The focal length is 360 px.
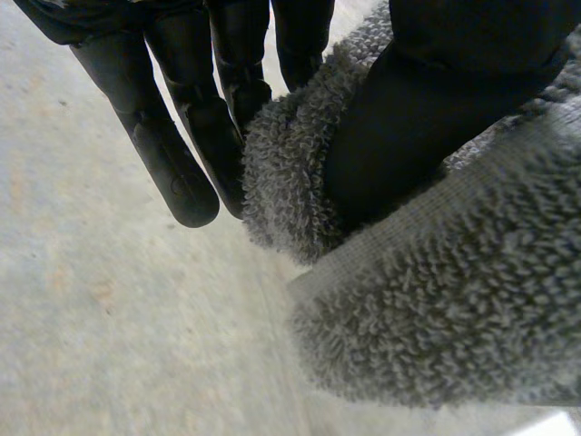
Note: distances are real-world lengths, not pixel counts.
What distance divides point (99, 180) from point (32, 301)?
0.684 feet

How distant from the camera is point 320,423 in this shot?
21.98 inches

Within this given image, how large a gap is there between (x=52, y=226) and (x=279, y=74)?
50.8 centimetres

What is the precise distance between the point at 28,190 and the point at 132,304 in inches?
9.77

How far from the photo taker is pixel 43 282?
52.9 centimetres

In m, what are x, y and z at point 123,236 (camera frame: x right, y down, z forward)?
(-0.272, 0.025, 0.574)

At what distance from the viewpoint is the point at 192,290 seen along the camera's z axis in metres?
0.575

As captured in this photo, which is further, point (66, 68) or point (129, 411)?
point (66, 68)

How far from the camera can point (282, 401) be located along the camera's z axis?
0.555 m

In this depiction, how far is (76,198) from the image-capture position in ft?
1.885

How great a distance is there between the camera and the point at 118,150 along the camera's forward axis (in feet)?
2.016

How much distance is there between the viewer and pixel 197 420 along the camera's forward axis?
0.520m

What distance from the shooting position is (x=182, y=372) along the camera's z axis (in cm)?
53.5

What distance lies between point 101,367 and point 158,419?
0.112 metres

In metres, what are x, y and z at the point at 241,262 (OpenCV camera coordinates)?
(-0.086, 0.071, 0.607)

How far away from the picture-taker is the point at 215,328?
565mm

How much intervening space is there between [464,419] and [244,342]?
15.94 inches

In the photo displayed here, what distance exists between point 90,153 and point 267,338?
1.415 feet

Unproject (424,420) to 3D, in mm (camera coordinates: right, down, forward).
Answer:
(224, 336, 596)
